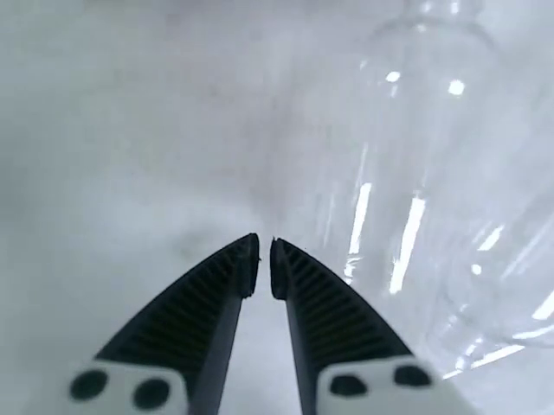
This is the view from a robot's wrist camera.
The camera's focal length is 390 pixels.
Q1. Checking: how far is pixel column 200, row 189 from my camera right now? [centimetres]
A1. 14.3cm

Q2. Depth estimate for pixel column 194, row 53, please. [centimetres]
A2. 12.8cm

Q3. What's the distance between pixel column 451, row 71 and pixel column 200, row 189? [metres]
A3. 0.095m

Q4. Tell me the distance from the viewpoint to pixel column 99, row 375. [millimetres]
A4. 75mm

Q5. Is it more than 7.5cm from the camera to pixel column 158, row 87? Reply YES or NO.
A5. YES

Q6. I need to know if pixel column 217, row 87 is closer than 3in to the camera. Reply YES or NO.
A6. NO

